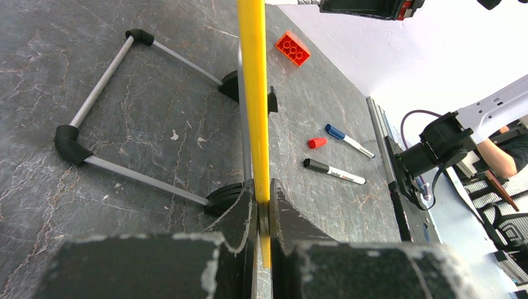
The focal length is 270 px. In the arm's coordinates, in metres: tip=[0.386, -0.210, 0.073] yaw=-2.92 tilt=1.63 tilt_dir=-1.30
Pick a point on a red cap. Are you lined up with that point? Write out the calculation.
Red cap: pixel (315, 142)
Where the gripper would land if it went straight down: (205, 231)
Gap right in the picture ≈ 0.136 m
Gap up in the picture ≈ 0.170 m
Picture right, in the arm's axes = (cos(yaw), sin(yaw)) = (cos(-2.92), sin(-2.92)) = (-0.976, -0.220)
Picture up, in the arm's axes = (-sin(yaw), cos(yaw)) = (0.220, -0.976)
Move = gap right × picture right + gap up × picture up = 0.136 × (-0.976, -0.220) + 0.170 × (0.220, -0.976) = (-0.095, -0.196) m
Target = tip + move = (0.386, -0.210) + (-0.095, -0.196) = (0.291, -0.406) m
Length of the move = √((-0.095)² + (-0.196)²) = 0.218 m
Lined up (within 0.02 m)? 0.218 ≥ 0.02, so no
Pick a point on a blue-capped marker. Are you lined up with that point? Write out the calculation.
Blue-capped marker: pixel (332, 131)
Where the gripper would land if it went straight down: (205, 231)
Gap right in the picture ≈ 0.192 m
Gap up in the picture ≈ 0.237 m
Picture right, in the arm's axes = (cos(yaw), sin(yaw)) = (cos(-2.92), sin(-2.92)) = (-0.976, -0.220)
Picture up, in the arm's axes = (-sin(yaw), cos(yaw)) = (0.220, -0.976)
Move = gap right × picture right + gap up × picture up = 0.192 × (-0.976, -0.220) + 0.237 × (0.220, -0.976) = (-0.135, -0.274) m
Target = tip + move = (0.386, -0.210) + (-0.135, -0.274) = (0.251, -0.484) m
Length of the move = √((-0.135)² + (-0.274)²) = 0.305 m
Lined up (within 0.02 m)? 0.305 ≥ 0.02, so no
